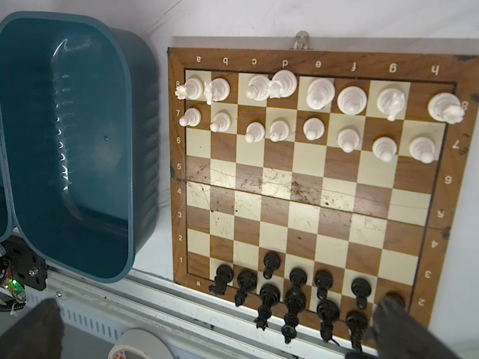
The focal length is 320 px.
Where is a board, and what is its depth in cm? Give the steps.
Position in the image: (351, 214)
Endpoints: (171, 188), (457, 198)
Size in the image = sqrt((457 - 171)**2 + (198 - 188)**2) = 286 px
Real size ~ 23.9 cm
Distance from the camera = focal length * real size / size in the image = 320 * 23.9 / 286 = 26.7 cm
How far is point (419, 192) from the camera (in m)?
0.238
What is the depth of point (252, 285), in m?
0.308
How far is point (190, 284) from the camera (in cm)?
34.8
